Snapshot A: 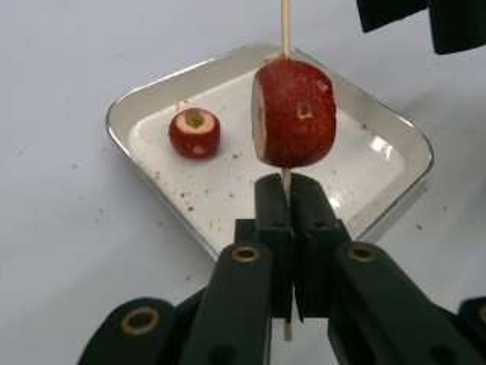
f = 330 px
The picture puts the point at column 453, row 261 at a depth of 7 inches.
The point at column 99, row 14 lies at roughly 11 inches from the camera.
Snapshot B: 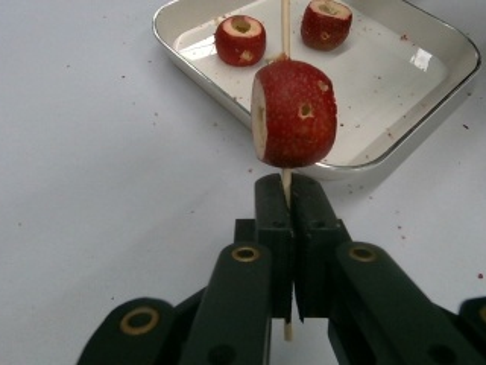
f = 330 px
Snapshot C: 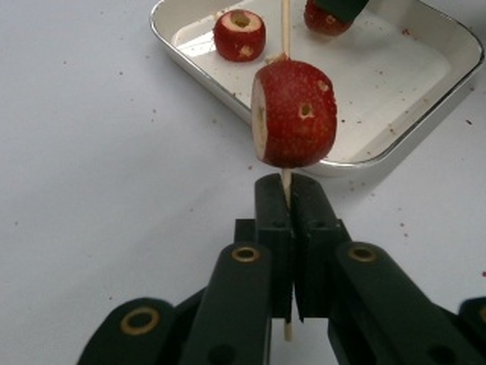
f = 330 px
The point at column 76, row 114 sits 6 inches from the camera.
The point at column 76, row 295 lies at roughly 5 inches from the camera.
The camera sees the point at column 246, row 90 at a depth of 7 inches.
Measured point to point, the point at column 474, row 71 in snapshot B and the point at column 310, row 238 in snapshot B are 7 inches apart.
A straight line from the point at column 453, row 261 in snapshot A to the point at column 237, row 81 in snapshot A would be 7 inches long.
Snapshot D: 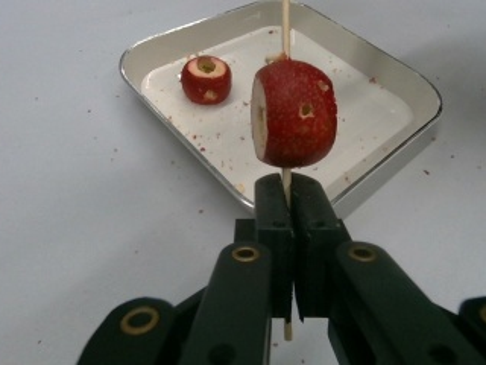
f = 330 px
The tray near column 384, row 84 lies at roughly 9 inches from the camera.
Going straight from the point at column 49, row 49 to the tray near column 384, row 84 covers 9 inches.
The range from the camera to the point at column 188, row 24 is 8 inches.
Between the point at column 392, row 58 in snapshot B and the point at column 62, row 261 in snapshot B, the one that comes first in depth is the point at column 62, row 261 in snapshot B.
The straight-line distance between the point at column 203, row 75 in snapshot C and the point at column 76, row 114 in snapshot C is 3 inches.
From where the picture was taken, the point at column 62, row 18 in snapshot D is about 9 inches away.
